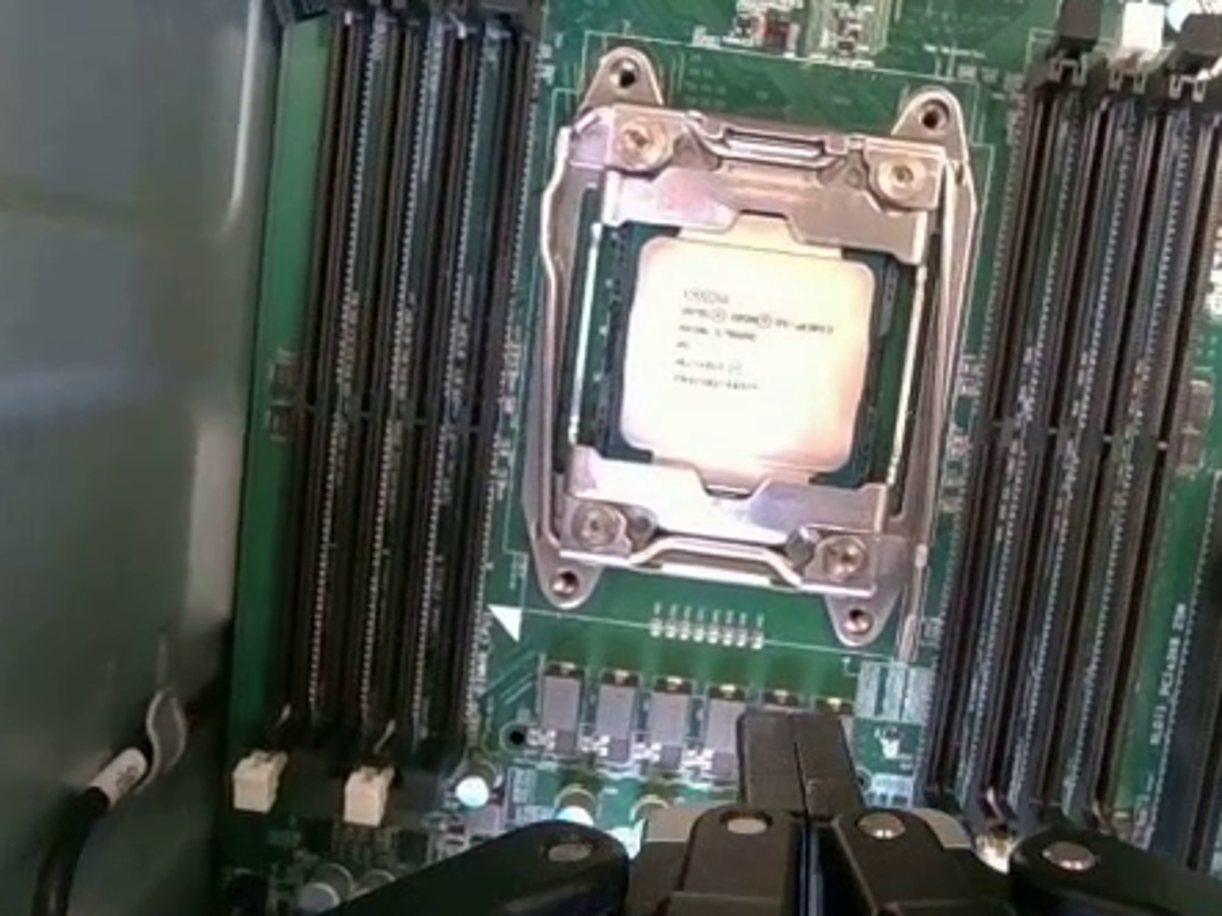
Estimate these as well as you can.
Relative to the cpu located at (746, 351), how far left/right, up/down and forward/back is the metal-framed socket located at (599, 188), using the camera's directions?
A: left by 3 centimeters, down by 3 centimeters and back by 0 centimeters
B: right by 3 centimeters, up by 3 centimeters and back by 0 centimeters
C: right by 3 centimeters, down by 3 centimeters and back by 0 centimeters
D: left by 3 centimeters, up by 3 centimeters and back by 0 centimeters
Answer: D
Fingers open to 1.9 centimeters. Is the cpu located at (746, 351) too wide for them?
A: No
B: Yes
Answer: B
